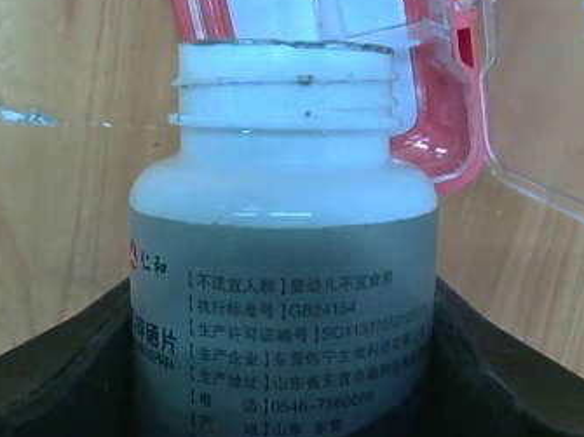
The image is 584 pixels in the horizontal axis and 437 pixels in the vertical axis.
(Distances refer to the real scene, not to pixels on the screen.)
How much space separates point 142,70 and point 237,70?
7.1cm

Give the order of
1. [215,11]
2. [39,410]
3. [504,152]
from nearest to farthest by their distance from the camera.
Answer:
[39,410] < [215,11] < [504,152]

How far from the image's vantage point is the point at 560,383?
0.08m

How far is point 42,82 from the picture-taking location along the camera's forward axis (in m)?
0.15

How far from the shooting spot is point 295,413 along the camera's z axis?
0.09 m

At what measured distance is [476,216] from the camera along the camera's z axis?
19.3 centimetres

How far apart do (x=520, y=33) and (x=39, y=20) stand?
10.9 centimetres

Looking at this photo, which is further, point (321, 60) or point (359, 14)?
point (359, 14)

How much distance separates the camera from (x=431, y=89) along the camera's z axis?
0.541ft

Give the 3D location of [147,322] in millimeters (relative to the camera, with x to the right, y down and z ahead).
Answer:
(-21, 15, 101)

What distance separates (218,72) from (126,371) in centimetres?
5.0

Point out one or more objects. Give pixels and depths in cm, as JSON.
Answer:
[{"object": "small dark bottle", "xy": [283, 302], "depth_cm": 9.1}]

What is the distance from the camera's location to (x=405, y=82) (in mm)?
165

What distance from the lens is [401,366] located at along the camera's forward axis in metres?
0.10

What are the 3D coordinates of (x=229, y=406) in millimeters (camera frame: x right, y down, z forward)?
(-8, 26, 94)

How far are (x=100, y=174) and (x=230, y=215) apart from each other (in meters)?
0.09

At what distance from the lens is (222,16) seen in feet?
0.50

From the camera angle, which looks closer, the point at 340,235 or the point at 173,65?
the point at 340,235
